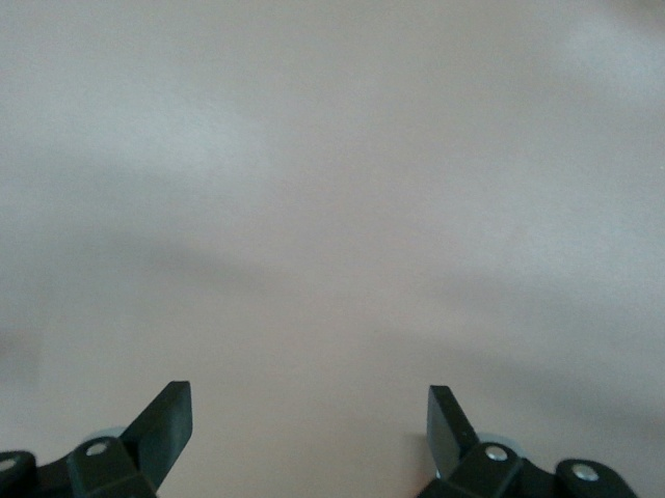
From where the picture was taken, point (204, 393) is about 17.6 in away.
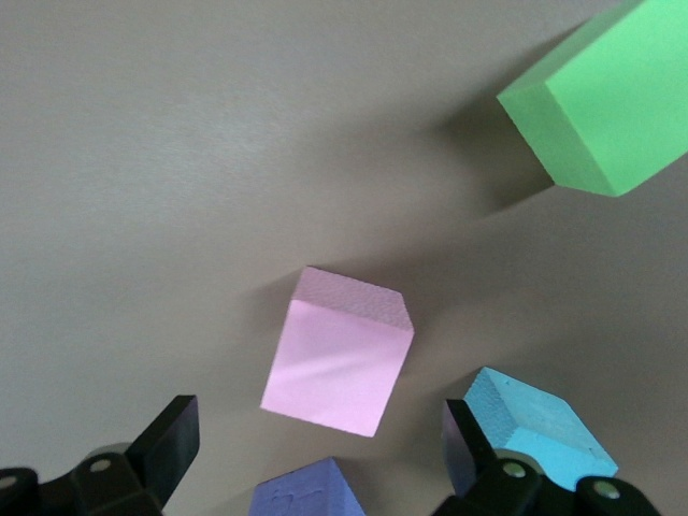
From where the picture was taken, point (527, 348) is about 10.4 in away.
